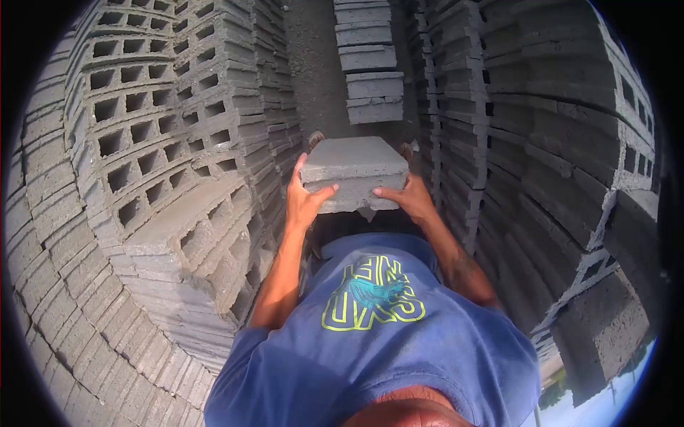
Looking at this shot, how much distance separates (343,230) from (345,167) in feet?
0.857

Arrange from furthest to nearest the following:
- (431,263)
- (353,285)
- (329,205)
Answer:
(431,263) > (329,205) > (353,285)

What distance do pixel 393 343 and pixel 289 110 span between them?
1.106 m

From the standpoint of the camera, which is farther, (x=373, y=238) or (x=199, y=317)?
(x=373, y=238)

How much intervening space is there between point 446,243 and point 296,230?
278 mm

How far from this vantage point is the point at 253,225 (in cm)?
62.7

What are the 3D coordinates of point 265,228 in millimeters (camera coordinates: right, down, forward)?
(-249, 7, 694)

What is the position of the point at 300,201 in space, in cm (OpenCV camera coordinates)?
(-7.2, -4.4, 38.8)

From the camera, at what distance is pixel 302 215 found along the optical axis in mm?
385

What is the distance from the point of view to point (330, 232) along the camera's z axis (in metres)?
0.621

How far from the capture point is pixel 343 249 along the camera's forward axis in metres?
0.555

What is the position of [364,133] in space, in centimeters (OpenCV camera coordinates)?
(13.0, -50.6, 111.7)

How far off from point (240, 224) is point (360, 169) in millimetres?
368

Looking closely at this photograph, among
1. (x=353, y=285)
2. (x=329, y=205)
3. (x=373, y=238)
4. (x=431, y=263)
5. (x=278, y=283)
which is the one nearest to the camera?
(x=353, y=285)

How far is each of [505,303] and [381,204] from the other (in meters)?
0.393

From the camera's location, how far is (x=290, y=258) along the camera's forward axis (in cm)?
39.5

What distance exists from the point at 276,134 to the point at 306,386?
89.5 centimetres

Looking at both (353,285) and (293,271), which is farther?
(293,271)

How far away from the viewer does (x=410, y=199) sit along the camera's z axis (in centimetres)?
39.2

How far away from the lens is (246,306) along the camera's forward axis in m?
0.520

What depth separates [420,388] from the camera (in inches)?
5.13

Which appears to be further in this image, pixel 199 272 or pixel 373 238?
pixel 373 238

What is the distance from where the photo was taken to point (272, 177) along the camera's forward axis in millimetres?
788
